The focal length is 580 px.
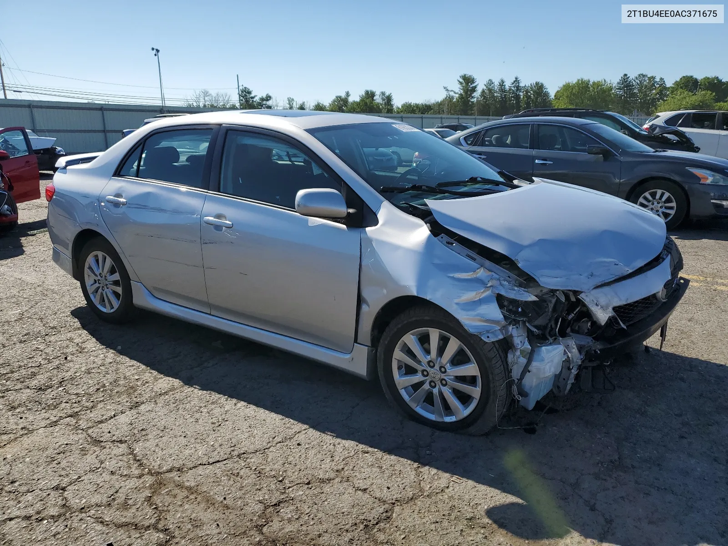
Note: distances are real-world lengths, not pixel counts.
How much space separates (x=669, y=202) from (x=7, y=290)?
28.1ft

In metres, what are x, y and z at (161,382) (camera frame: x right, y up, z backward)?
(-1.40, -0.76, -4.02)

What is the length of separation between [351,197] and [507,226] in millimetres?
937

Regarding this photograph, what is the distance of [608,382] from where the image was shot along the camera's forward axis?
12.5 feet

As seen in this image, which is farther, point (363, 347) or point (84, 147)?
point (84, 147)

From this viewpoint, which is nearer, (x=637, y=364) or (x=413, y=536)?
(x=413, y=536)

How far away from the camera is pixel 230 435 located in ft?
11.0

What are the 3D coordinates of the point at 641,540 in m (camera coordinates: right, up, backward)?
(1.17, -1.13, -2.46)

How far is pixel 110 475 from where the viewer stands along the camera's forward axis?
2.97 metres

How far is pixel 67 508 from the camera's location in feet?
8.96

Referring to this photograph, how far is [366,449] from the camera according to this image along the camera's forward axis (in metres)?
3.18

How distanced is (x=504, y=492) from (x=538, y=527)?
0.26 meters

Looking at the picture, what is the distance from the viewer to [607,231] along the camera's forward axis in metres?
3.37

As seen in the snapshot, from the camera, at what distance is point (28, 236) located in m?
9.00

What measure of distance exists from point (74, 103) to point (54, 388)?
3006cm

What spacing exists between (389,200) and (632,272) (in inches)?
56.5

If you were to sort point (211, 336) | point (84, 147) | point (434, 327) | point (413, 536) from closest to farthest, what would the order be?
point (413, 536)
point (434, 327)
point (211, 336)
point (84, 147)

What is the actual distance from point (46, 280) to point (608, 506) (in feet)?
19.9

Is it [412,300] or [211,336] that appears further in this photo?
[211,336]

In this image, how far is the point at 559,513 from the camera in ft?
8.70

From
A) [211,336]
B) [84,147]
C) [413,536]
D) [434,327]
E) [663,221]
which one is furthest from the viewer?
[84,147]

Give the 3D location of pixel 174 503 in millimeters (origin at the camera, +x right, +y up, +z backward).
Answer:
(-897, -1090, -2752)

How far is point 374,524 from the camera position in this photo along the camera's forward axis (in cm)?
260
